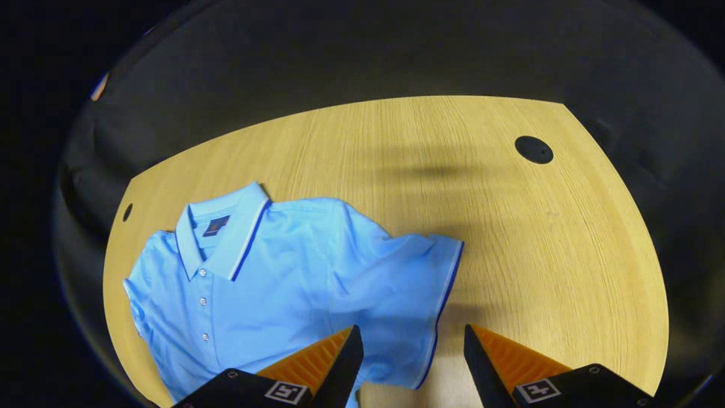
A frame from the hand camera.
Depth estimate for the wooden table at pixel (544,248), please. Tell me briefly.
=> Maybe 177 mm.
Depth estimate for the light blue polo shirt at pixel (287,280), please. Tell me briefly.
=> About 213 mm from the camera.
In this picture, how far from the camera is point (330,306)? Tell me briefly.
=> Estimated at 190 mm.
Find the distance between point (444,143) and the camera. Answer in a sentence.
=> It's about 267 mm away.
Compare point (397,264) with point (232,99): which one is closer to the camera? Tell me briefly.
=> point (397,264)
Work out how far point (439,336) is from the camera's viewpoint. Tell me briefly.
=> Around 159 mm.
